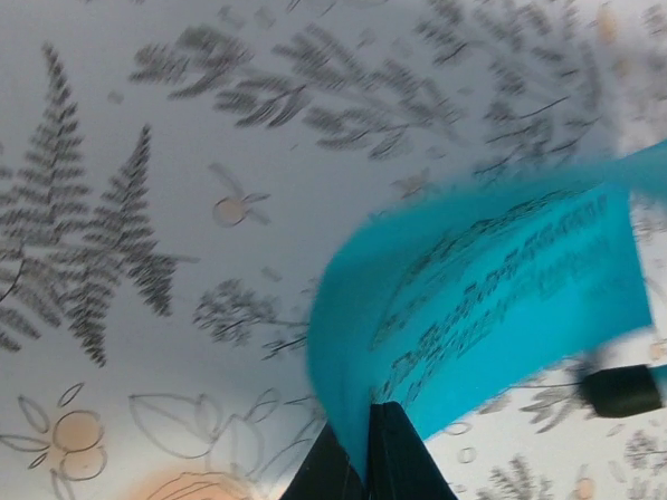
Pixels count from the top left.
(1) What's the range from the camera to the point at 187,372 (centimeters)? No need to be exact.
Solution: 13 centimeters
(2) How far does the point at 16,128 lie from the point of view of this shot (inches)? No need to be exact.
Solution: 5 inches
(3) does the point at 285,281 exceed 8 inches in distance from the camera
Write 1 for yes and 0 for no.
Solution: 0
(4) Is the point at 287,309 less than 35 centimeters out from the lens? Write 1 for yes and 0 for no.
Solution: 1
